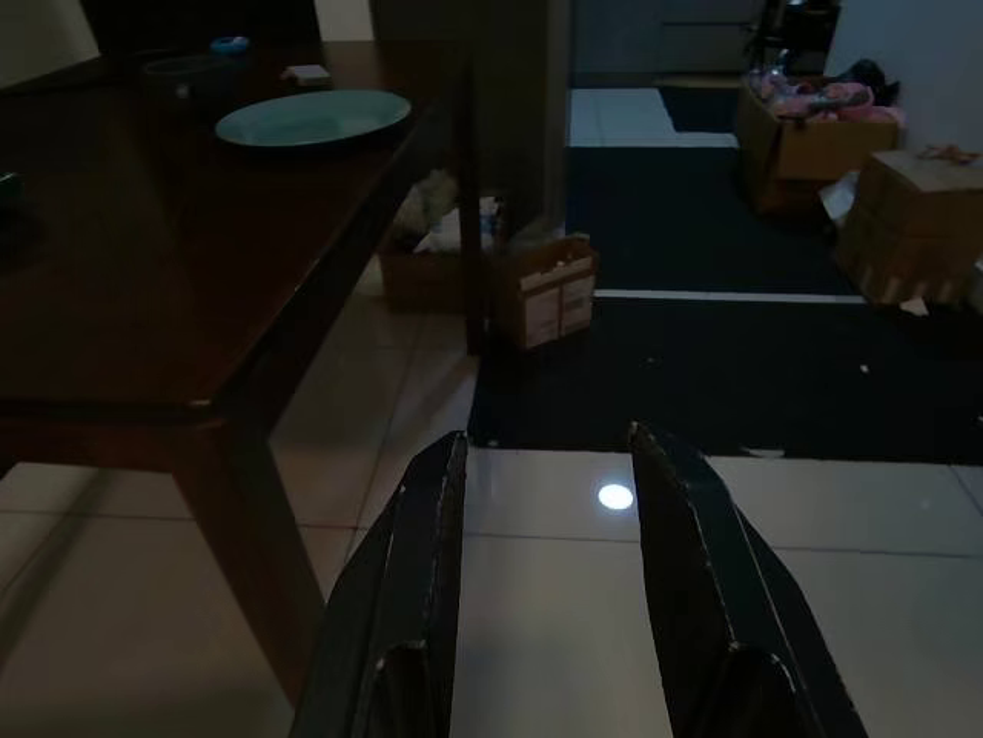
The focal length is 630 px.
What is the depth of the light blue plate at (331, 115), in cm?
69.1
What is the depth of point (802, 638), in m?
0.067
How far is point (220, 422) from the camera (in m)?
0.338
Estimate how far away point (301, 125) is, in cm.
73.6
